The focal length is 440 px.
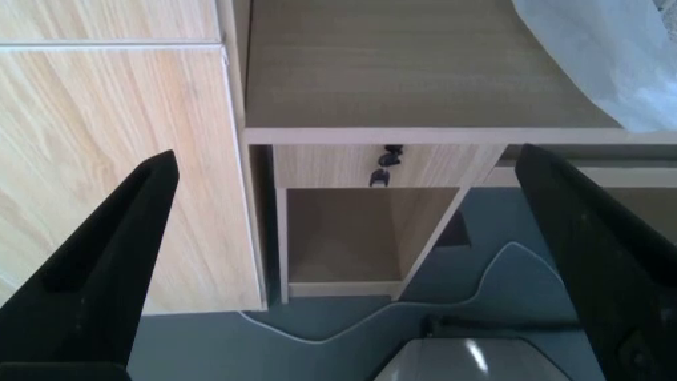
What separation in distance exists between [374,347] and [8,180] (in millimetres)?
843

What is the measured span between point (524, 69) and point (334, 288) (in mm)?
657

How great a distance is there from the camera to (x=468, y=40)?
593 mm

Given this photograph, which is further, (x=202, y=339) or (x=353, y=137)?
(x=202, y=339)

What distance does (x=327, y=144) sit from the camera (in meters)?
0.526

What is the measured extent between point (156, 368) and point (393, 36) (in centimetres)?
90.0

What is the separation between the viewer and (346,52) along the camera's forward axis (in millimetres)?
557

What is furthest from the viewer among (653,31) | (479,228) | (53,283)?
(479,228)

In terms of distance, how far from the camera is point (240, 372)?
3.319ft

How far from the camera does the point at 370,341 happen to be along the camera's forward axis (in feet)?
3.525

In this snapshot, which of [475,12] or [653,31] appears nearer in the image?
[653,31]

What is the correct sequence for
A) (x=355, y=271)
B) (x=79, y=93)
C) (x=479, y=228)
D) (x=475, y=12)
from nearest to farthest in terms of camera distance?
1. (x=79, y=93)
2. (x=475, y=12)
3. (x=355, y=271)
4. (x=479, y=228)

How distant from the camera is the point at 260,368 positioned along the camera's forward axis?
1.021m

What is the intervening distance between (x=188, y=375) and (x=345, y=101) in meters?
0.807

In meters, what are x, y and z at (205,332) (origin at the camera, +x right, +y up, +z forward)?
(-0.328, -0.348, 1.047)

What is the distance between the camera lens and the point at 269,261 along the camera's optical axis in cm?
98.4

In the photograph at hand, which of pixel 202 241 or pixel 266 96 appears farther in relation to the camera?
pixel 202 241

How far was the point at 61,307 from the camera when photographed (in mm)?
74

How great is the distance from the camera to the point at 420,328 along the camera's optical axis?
110.3 cm

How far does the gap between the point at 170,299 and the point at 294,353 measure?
0.328 metres

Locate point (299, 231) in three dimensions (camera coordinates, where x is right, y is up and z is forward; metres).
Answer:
(-0.098, -0.101, 1.066)

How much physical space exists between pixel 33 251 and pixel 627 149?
0.916 meters

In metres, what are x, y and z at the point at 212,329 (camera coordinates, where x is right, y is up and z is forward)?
(-0.313, -0.342, 1.053)
